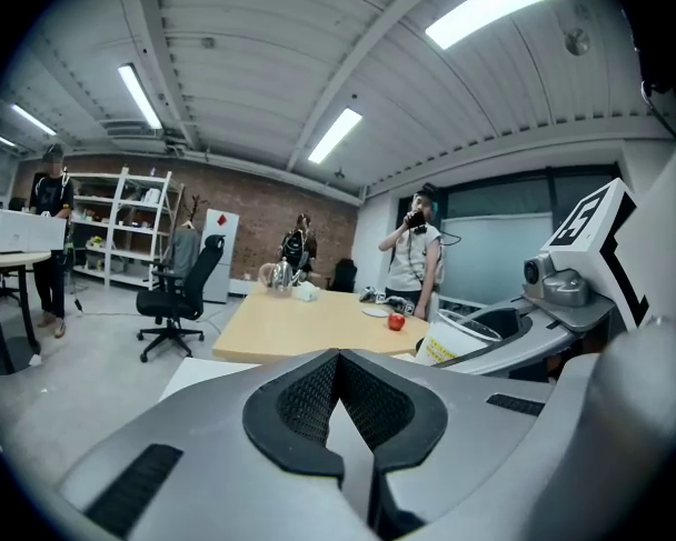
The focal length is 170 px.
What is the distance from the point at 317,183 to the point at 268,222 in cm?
126.0

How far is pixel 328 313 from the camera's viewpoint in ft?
2.647

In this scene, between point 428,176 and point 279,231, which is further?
point 279,231

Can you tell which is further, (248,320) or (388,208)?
(388,208)

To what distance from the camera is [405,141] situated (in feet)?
6.276

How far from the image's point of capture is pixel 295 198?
10.967 ft

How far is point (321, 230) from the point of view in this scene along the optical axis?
3694 mm

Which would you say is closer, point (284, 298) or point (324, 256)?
point (284, 298)

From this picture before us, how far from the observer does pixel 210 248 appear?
1.362 m

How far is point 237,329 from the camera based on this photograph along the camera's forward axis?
0.446 meters

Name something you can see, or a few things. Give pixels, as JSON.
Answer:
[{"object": "cup", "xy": [457, 342]}]

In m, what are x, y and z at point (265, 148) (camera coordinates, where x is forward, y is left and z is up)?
(2.477, 1.306, 2.198)

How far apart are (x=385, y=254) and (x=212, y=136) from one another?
3.874 m

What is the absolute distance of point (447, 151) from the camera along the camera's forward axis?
1.846 metres

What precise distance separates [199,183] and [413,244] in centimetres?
371.0

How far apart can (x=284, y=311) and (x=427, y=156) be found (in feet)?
9.337

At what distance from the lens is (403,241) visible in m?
1.177

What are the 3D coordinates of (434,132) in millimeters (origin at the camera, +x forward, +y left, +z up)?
(1592, -1222, 1740)
